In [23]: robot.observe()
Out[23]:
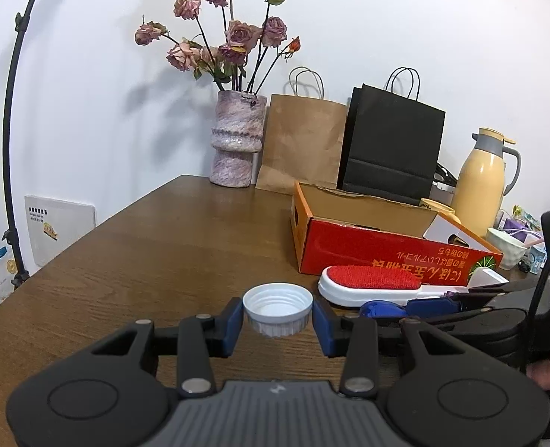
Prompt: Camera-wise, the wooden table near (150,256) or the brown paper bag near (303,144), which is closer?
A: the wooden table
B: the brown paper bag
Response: A: the wooden table

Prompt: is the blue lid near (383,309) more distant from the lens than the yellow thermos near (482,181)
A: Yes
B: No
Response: B: No

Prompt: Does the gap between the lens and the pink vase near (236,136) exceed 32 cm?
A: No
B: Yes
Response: B: Yes

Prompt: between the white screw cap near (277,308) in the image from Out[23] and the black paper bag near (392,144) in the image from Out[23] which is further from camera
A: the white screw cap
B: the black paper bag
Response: B: the black paper bag

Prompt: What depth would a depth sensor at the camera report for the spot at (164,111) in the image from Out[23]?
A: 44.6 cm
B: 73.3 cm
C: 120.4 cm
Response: B: 73.3 cm

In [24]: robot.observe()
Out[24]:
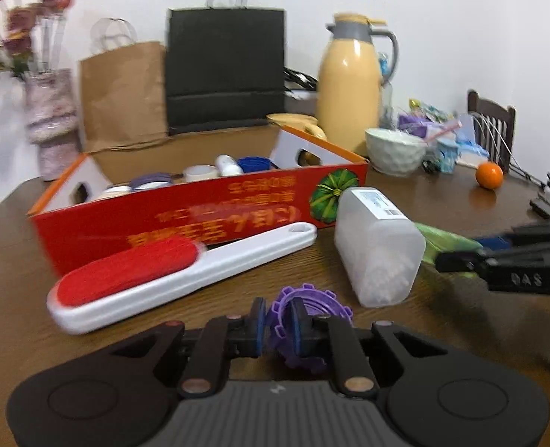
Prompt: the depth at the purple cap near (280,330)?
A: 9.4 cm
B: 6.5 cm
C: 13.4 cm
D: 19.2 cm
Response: C: 13.4 cm

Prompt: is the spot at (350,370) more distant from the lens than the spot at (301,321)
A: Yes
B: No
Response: B: No

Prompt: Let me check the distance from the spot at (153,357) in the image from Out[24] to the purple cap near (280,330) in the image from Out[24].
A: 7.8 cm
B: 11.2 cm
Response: A: 7.8 cm

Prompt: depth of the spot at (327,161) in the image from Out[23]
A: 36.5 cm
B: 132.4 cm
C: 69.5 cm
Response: C: 69.5 cm

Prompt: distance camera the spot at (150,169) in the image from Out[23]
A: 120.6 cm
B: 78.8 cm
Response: B: 78.8 cm

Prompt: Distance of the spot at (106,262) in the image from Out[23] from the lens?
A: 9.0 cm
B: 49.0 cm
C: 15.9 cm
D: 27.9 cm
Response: D: 27.9 cm

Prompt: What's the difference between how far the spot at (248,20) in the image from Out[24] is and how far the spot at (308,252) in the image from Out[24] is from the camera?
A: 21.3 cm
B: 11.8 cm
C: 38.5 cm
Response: A: 21.3 cm

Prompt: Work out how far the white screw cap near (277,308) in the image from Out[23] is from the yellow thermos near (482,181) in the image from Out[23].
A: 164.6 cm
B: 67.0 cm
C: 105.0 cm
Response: B: 67.0 cm

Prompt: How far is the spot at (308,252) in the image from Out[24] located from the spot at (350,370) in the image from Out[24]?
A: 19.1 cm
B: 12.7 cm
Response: A: 19.1 cm

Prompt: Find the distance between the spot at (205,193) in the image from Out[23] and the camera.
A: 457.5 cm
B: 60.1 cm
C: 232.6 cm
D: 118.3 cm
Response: B: 60.1 cm

